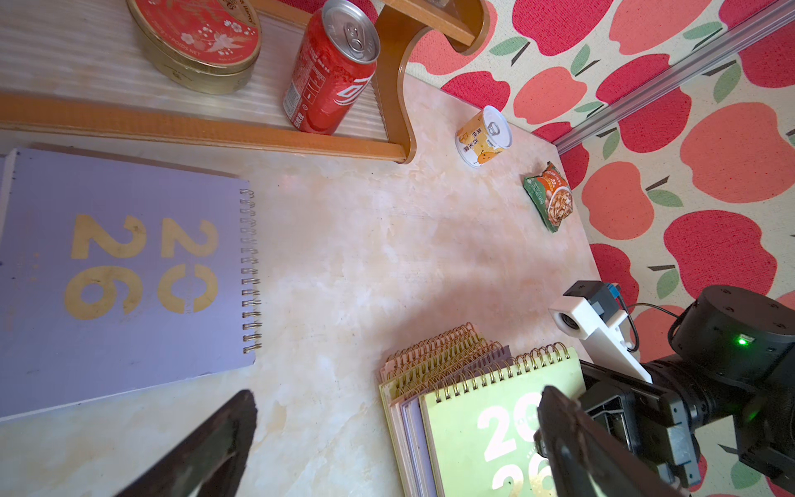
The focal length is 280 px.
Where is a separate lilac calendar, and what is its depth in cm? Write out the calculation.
Pixel: (121, 276)
Edge pixels: (130, 163), (130, 390)
Apparent size = 390 − 163 = 227 px
Physical size ≈ 14.7 cm
Distance from the camera = focal length × physical size ÷ apparent size = 280 × 14.7 ÷ 227 = 18.1 cm
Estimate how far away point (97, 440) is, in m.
0.169
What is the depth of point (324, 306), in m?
0.272
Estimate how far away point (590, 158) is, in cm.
75.3
